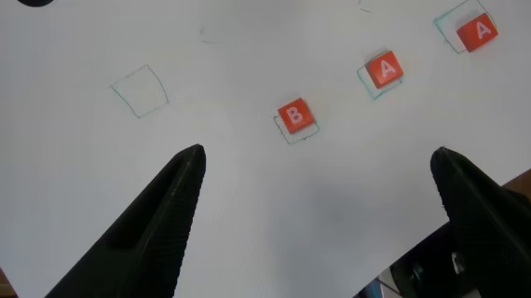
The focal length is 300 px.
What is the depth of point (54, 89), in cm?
34.2
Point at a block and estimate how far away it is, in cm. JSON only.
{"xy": [477, 32], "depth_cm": 33.2}
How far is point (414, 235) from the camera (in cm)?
35.0
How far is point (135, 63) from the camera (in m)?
0.342
